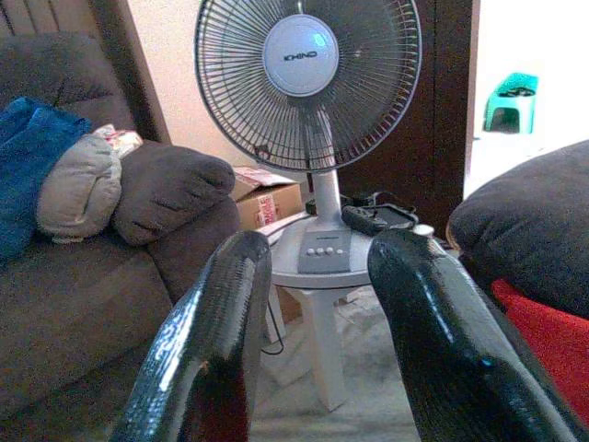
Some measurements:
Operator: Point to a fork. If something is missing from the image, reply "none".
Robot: none
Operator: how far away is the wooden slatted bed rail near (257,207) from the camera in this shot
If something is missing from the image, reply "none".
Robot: none
